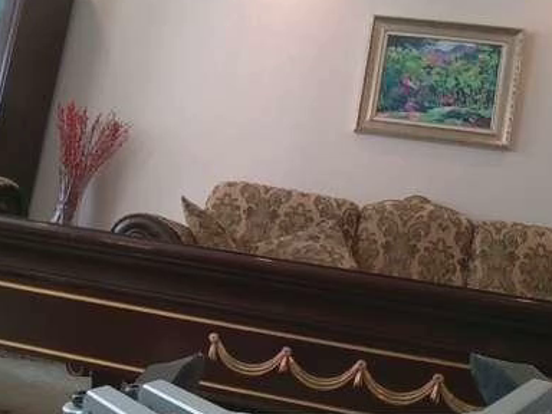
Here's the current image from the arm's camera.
<question>Estimate, in the real 3D scene, the distance from pixel column 178, row 56 to pixel column 500, row 245.
(1) 6.1 m
(2) 2.1 m
(3) 3.5 m
(4) 1.2 m</question>
<answer>2</answer>
<question>Estimate, in the real 3D scene, the distance from pixel column 102, row 81 to pixel column 444, row 220.
(1) 2.1 m
(2) 1.0 m</question>
<answer>1</answer>
<question>Estimate, in the real 3D scene, the distance from pixel column 42, row 40 to pixel column 539, row 127.
(1) 1.0 m
(2) 2.7 m
(3) 1.7 m</question>
<answer>2</answer>
<question>Is pixel column 102, row 81 at less than 2 m from the camera?
(1) Yes
(2) No</question>
<answer>2</answer>
<question>In this picture, how far from the camera is pixel column 42, row 40?
(1) 0.7 m
(2) 1.5 m
(3) 3.3 m
(4) 7.1 m</question>
<answer>3</answer>
<question>So which is further, pixel column 539, row 127 or pixel column 178, row 56?
(1) pixel column 539, row 127
(2) pixel column 178, row 56</question>
<answer>2</answer>
<question>Depth check: which is nearer the camera, pixel column 348, row 32 or pixel column 500, row 245?
(1) pixel column 348, row 32
(2) pixel column 500, row 245</question>
<answer>2</answer>
